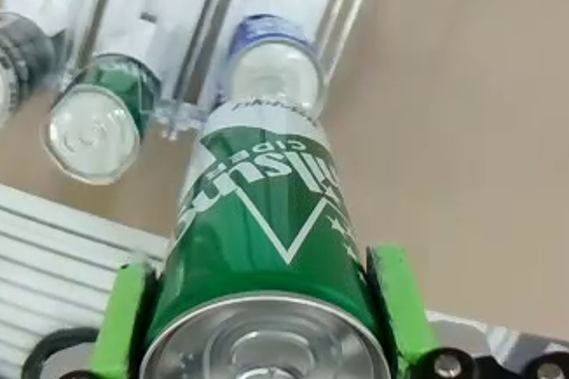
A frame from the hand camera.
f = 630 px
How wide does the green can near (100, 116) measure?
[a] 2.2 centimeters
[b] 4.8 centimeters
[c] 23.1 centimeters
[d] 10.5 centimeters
b
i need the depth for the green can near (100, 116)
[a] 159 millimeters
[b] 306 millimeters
b
